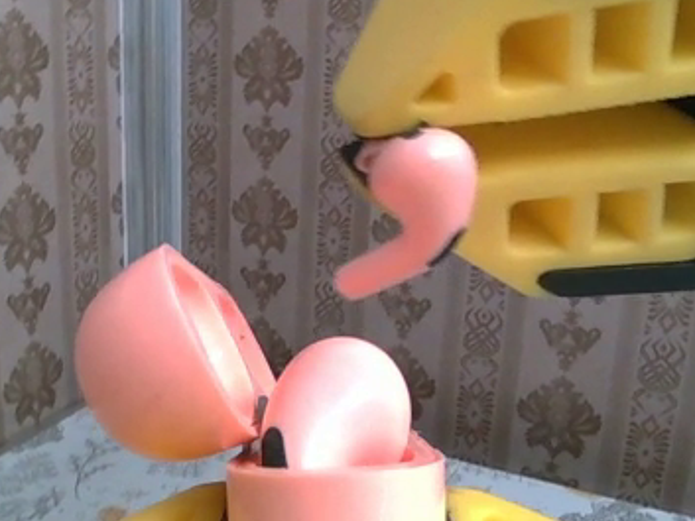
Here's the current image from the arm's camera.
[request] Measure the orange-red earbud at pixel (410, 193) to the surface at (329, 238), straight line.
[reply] 58.4 centimeters.
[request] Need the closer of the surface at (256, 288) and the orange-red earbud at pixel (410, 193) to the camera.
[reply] The orange-red earbud at pixel (410, 193).
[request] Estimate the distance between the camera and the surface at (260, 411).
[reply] 7.5 centimeters.
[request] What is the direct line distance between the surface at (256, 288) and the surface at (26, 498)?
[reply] 28.6 centimeters.
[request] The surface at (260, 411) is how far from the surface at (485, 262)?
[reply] 6.5 centimeters.
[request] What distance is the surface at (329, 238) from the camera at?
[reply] 69.1 centimeters.
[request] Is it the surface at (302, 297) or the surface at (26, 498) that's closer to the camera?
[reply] The surface at (26, 498).
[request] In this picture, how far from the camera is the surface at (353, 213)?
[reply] 67.6 centimeters.
